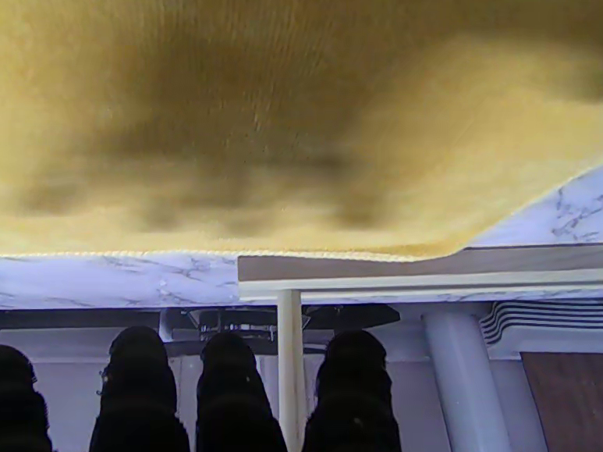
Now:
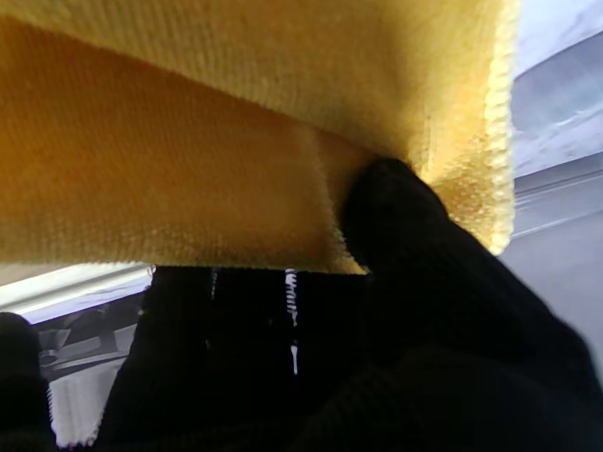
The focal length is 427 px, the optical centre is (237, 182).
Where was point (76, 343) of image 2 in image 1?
[314, 330]
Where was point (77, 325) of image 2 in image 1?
[317, 315]
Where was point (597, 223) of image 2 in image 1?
out of view
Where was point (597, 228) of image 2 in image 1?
out of view
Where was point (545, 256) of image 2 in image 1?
out of view
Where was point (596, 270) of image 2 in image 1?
out of view
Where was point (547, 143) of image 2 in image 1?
out of view
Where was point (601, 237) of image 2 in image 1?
out of view
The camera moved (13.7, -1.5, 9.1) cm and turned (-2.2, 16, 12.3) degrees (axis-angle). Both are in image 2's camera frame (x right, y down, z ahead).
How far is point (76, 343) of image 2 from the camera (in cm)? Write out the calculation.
In image 1: (314, 330)
Lens distortion: small
With the camera's turn undone = (314, 330) rotated by (2.2, -16, -12.3) degrees = (222, 303)
Shift in x = 222 − 76 = 146 px
Pixels from centre = 222 − 237 = -15 px
Depth = (focal length × move right − pixels from centre × move ahead) ÷ shift = (427 × 13.7 − (-15) × 9.1) ÷ 146 = (5849.9 − (-136.5)) ÷ 146 = 5986.4 ÷ 146 = 41.0 cm
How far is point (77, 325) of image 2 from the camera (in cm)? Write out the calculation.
In image 1: (317, 315)
Lens distortion: small
With the camera's turn undone = (317, 315) rotated by (2.2, -16, -12.3) degrees = (221, 288)
Shift in x = 221 − 77 = 144 px
Pixels from centre = 221 − 237 = -16 px
Depth = (focal length × move right − pixels from centre × move ahead) ÷ shift = (427 × 13.7 − (-16) × 9.1) ÷ 144 = (5849.9 − (-145.6)) ÷ 144 = 5995.5 ÷ 144 = 41.6 cm
